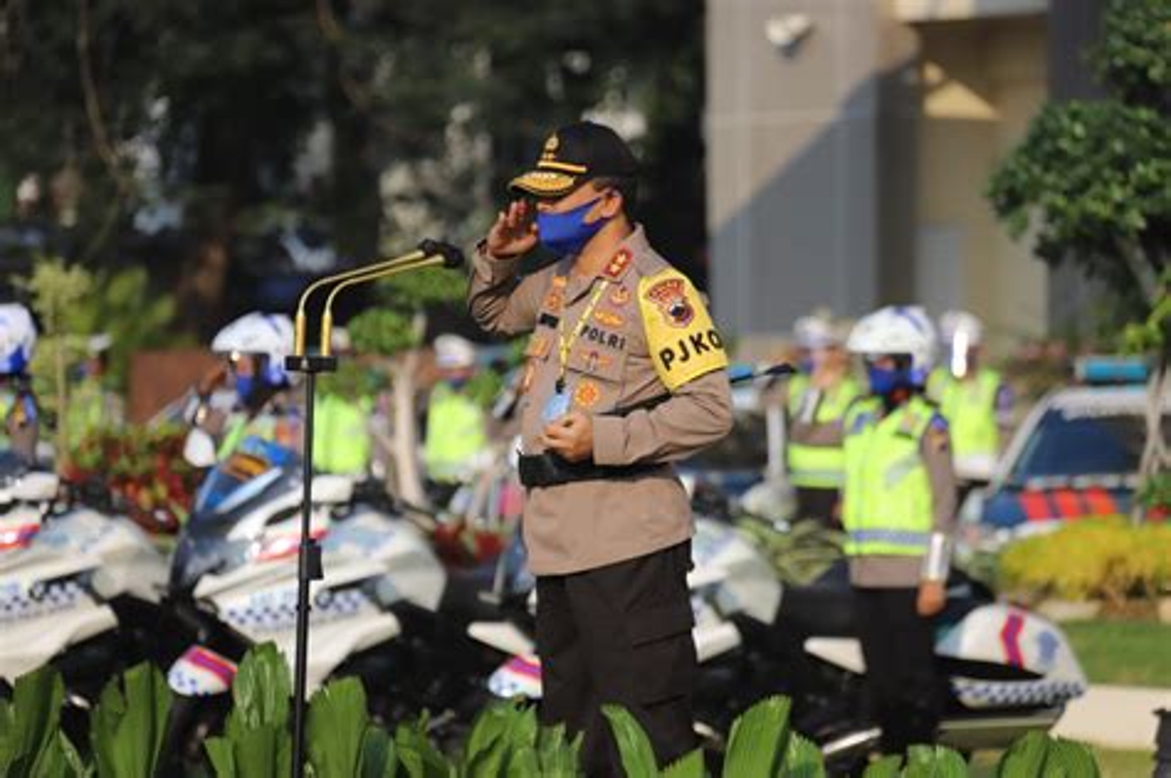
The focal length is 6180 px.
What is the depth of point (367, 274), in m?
13.883
